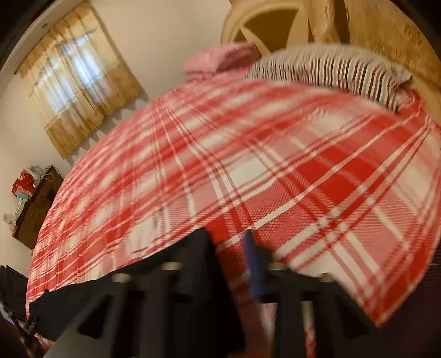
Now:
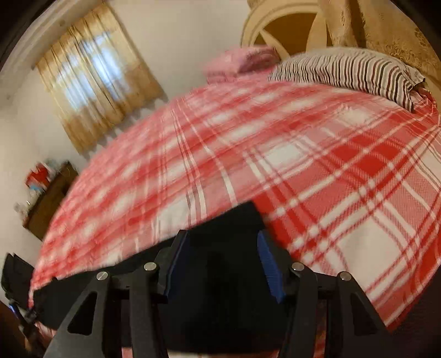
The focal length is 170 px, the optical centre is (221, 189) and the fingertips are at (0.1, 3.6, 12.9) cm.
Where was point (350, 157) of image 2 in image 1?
[317, 177]
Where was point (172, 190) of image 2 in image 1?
[143, 204]
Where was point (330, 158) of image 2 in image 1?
[295, 177]
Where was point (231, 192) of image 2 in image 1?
[192, 212]
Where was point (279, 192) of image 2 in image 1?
[236, 217]
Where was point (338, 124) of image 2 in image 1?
[310, 133]
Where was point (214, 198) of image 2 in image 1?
[177, 218]
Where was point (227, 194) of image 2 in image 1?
[188, 214]
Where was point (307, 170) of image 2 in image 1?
[267, 191]
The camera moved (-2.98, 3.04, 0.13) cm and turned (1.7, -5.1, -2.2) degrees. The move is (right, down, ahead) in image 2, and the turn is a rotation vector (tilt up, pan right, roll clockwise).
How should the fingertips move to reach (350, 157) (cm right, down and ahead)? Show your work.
Same point in image 1: (317, 177)
Lens distortion: too large to triangulate
Estimated depth ≈ 14.6 cm
Right of the camera ≈ 14.3 cm
Down from the camera ≈ -3.6 cm
From the fingertips = (right, down, depth) - fingertips = (14.3, -3.6, 14.6) - (0.1, 3.6, 12.9) = (14.2, -7.2, 1.7) cm
If I closed now, would that point be between the fingertips? no
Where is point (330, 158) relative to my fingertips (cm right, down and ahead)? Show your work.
Same point in image 1: (295, 177)
Lens distortion: too large to triangulate
Estimated depth ≈ 16.2 cm
Right of the camera ≈ 12.4 cm
Down from the camera ≈ -3.5 cm
From the fingertips = (right, down, depth) - fingertips = (12.4, -3.5, 16.2) - (0.1, 3.6, 12.9) = (12.3, -7.1, 3.3) cm
If I closed now, would that point be between the fingertips? no
